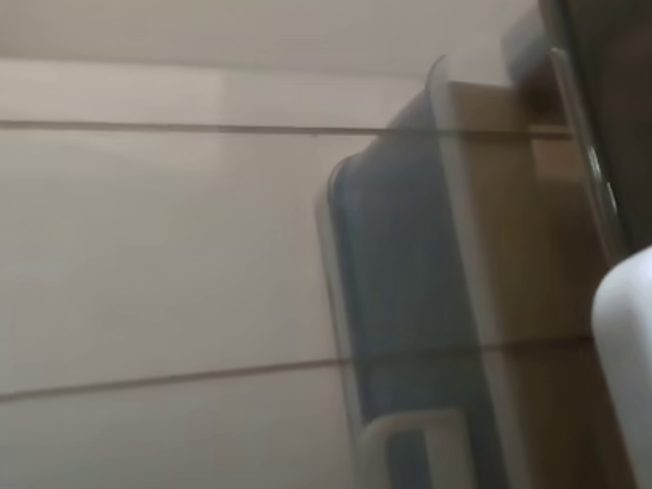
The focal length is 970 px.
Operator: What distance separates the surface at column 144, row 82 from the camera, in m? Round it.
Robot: around 0.25 meters
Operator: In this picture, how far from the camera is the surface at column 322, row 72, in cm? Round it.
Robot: around 27 centimeters
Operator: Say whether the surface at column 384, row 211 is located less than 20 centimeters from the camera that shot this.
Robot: no
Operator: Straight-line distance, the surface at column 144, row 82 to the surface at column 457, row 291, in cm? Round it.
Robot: around 10 centimeters
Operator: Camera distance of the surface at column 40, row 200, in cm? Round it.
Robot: around 24 centimeters
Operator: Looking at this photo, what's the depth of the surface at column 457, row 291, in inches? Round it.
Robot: around 11 inches
